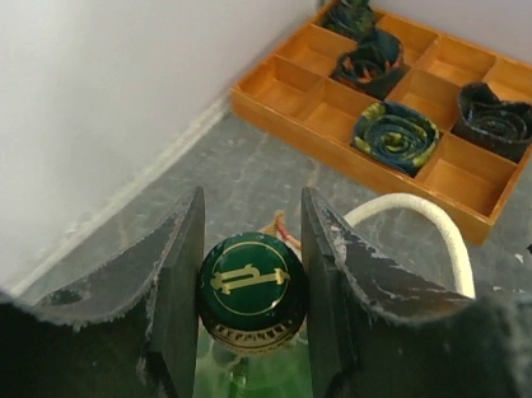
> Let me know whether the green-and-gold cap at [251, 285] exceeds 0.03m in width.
no
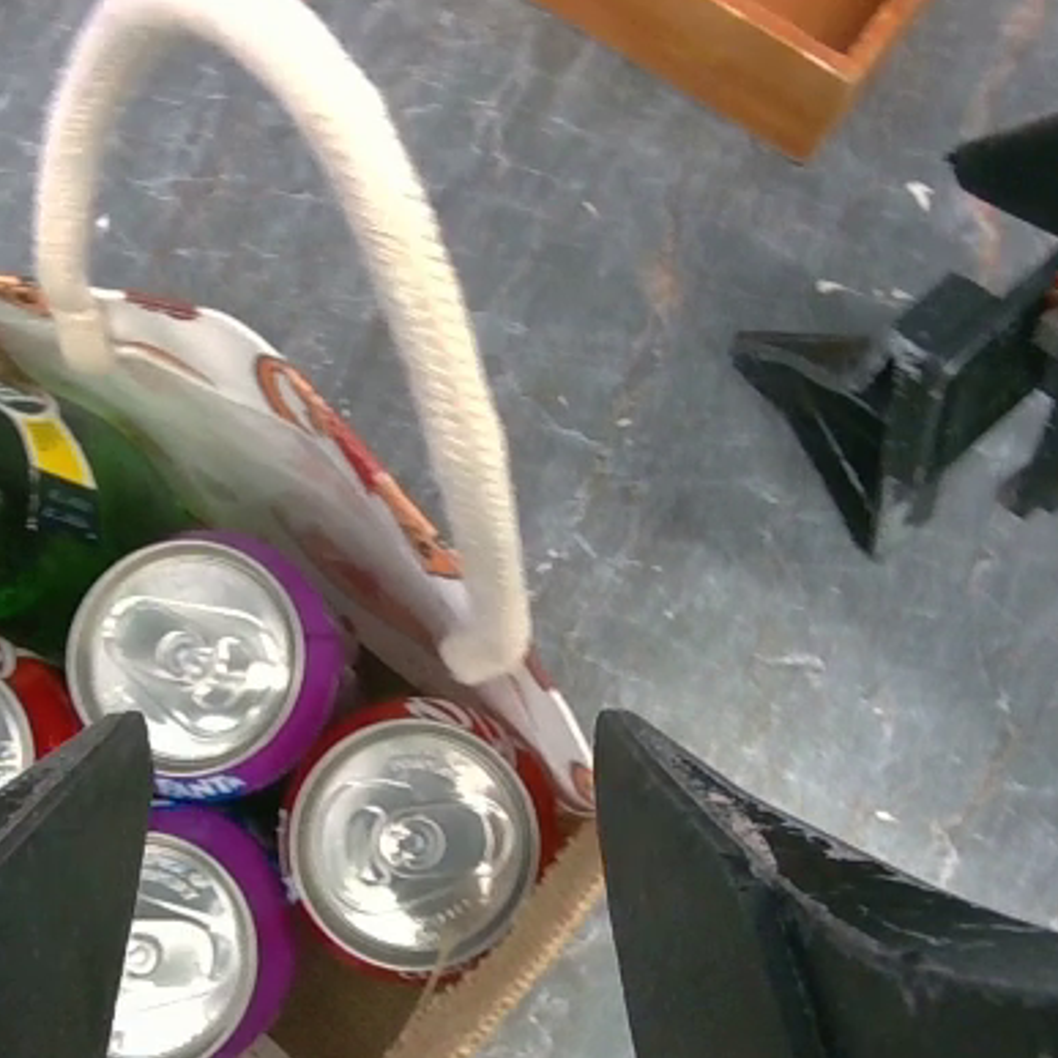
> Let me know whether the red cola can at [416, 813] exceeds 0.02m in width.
yes
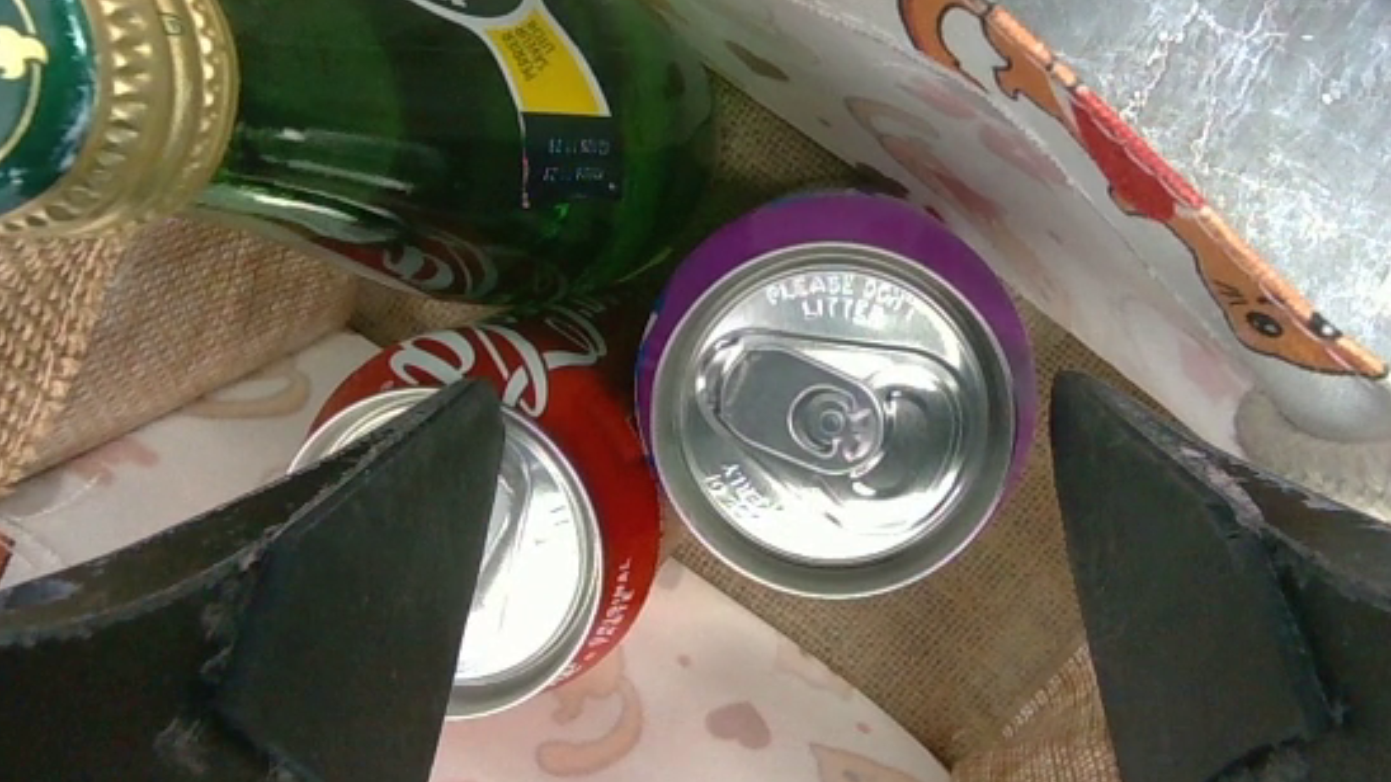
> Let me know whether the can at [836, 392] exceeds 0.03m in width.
yes
